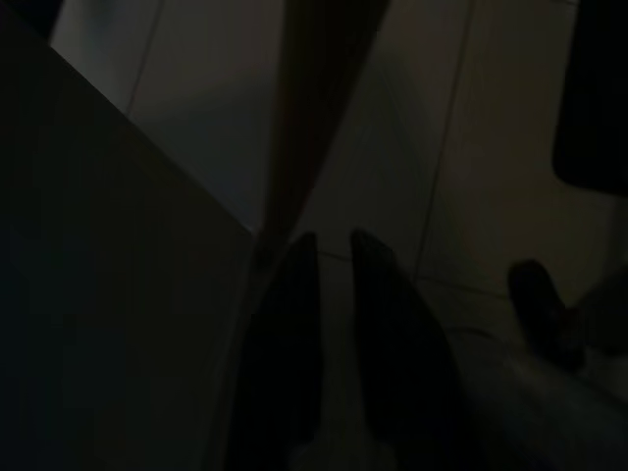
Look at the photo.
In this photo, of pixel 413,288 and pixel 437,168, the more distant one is pixel 437,168.
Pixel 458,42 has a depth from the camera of 706 mm.
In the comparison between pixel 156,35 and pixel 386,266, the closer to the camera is pixel 386,266.
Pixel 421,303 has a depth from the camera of 77 mm.
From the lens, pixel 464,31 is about 711 mm away.
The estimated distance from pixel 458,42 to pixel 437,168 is 242 mm.
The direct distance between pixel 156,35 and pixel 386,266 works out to 831 mm.
